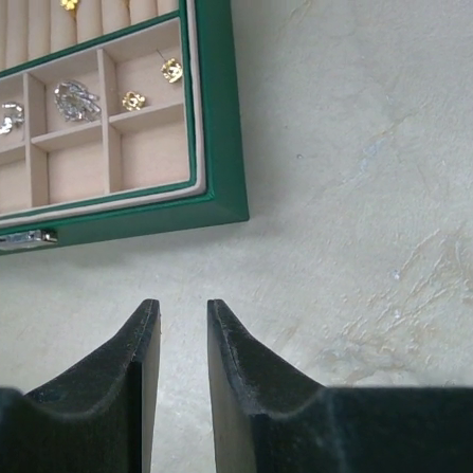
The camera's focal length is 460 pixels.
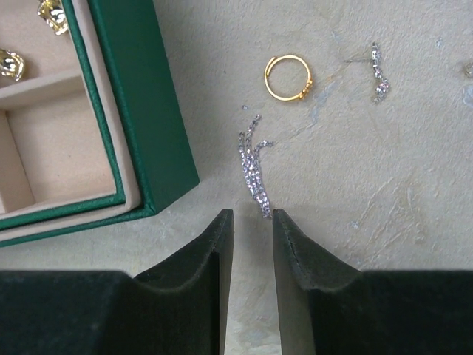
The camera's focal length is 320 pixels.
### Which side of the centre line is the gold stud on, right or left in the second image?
left

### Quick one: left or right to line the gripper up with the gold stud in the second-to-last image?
left

